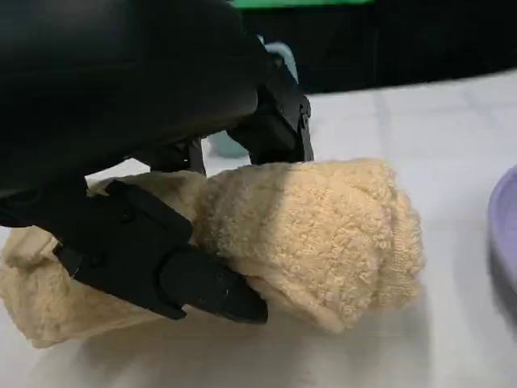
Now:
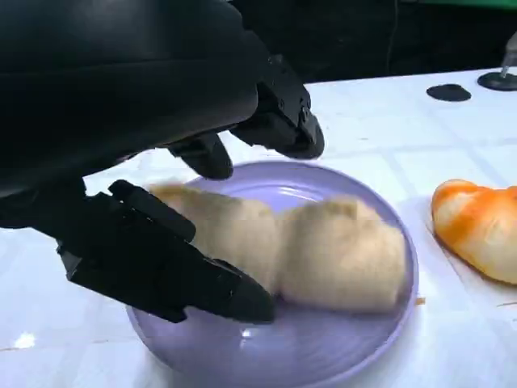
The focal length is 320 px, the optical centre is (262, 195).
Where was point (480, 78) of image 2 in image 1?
out of view
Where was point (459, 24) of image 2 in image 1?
out of view
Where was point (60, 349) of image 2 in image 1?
out of view
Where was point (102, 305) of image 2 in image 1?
[438, 334]
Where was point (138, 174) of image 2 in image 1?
[385, 156]
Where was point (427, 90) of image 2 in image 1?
out of view
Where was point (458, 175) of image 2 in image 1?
out of view
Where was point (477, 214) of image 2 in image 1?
out of view
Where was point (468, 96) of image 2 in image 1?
out of view
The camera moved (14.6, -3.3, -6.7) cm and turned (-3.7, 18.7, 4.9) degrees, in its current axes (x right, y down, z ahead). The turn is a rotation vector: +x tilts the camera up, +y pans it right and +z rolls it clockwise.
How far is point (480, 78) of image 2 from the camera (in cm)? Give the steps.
In image 1: out of view, so can't triangulate
Estimated depth ~ 48.2 cm
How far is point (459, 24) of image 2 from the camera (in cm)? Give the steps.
In image 1: out of view, so can't triangulate
Estimated depth ~ 70.1 cm
